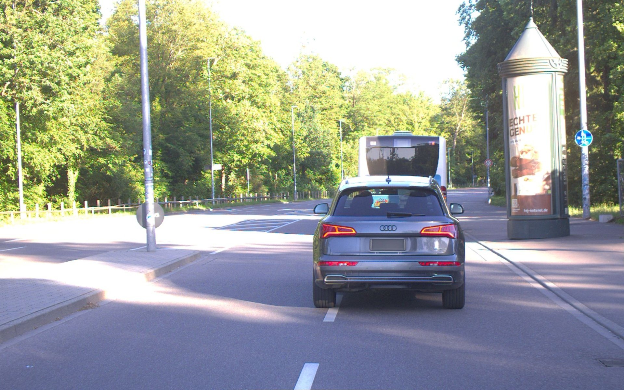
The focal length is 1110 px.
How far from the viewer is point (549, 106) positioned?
2715 centimetres

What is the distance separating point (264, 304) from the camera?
14.8m

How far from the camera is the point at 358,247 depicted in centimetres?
1266

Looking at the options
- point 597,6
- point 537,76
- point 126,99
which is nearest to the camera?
point 537,76

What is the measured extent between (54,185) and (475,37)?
2763cm

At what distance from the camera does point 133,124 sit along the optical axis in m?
71.0

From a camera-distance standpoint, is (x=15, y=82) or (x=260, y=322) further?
(x=15, y=82)

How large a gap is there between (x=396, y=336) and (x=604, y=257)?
10.6m

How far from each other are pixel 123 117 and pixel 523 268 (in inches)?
2091

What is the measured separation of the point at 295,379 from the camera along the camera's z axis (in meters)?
9.18

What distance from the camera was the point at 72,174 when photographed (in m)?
74.9

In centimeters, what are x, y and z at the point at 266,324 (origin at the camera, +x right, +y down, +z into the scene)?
(-50, 152, 1274)

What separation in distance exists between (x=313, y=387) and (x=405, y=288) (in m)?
3.88

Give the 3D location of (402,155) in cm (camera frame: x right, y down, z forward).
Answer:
(257, -98, 3105)

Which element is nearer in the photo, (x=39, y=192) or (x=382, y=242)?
(x=382, y=242)

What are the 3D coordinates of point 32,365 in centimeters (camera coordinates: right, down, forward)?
(-244, 152, 978)

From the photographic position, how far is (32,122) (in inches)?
2454

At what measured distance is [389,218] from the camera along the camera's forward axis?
12.7 metres

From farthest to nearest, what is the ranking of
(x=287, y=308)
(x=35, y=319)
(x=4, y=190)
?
1. (x=4, y=190)
2. (x=287, y=308)
3. (x=35, y=319)

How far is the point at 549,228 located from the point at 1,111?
126 ft

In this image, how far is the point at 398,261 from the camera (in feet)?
41.0

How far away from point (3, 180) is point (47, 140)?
377cm
